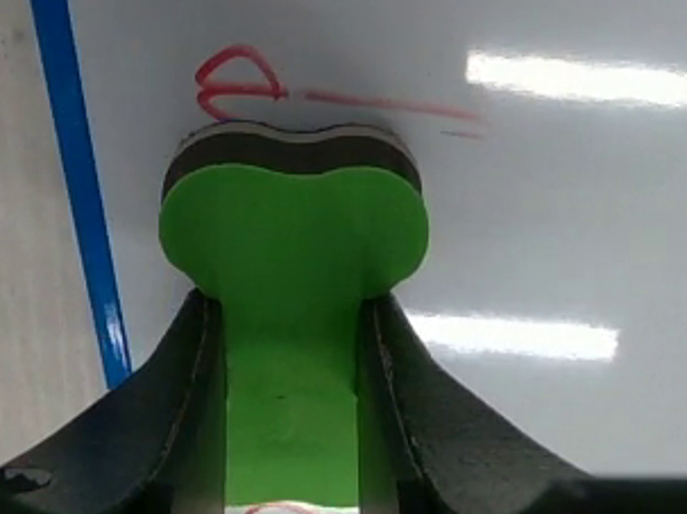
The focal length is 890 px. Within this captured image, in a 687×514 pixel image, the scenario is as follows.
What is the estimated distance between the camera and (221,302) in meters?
0.142

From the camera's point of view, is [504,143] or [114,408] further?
[504,143]

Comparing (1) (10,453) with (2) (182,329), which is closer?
(2) (182,329)

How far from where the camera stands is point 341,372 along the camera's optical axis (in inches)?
5.85

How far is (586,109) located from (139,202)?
0.079 m

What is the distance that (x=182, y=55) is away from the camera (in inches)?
5.57

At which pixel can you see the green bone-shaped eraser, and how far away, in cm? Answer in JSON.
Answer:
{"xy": [293, 241], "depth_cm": 13.7}

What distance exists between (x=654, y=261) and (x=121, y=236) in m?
0.098

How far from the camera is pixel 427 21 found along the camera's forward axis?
0.137 metres

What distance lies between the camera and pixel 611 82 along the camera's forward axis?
0.466 ft

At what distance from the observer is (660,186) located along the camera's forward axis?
0.505 feet

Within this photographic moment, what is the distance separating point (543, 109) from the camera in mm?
145

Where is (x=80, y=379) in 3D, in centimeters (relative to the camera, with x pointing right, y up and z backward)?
(-5.6, -2.6, -18.8)

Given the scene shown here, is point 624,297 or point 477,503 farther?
point 624,297

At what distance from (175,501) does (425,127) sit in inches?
3.44

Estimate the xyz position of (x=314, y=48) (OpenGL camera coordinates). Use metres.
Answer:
(-0.005, 0.033, -0.140)

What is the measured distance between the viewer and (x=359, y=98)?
0.476 feet

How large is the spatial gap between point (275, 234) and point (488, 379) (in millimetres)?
67
